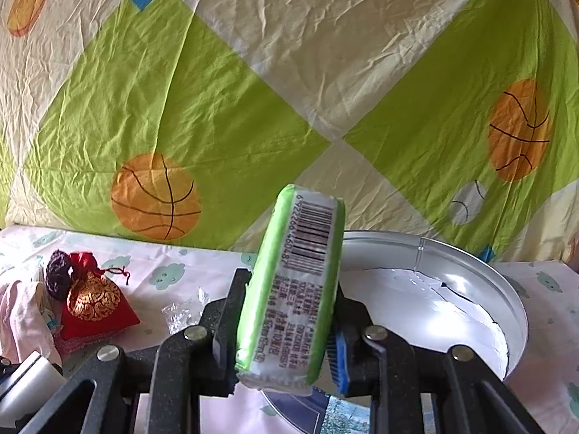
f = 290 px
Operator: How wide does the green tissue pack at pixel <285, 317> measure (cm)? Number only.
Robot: 3
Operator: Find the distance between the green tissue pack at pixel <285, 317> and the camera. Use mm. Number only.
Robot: 80
